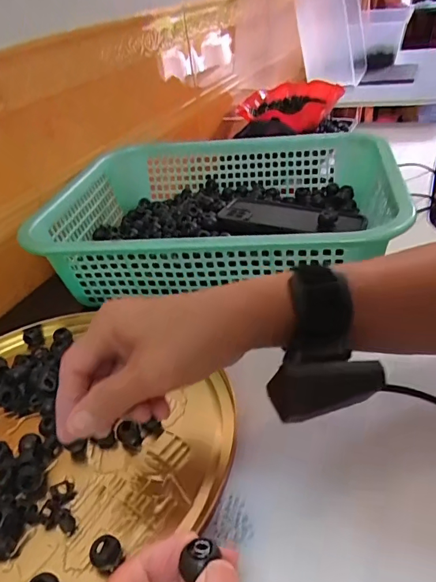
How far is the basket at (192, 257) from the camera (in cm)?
52.8
